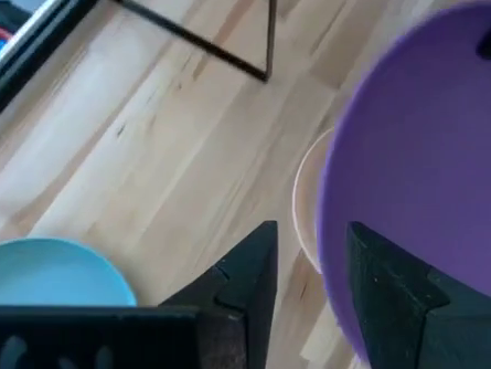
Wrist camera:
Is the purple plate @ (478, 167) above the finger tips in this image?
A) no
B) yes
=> B
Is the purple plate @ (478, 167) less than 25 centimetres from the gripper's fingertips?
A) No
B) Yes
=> B
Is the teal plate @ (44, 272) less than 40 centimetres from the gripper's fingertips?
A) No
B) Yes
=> B
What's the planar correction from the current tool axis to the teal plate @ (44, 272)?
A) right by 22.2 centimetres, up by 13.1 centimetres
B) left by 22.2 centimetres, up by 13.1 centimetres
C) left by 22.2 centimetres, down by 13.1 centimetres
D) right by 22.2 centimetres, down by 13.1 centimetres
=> C
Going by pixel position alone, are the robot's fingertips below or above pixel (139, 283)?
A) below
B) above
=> B
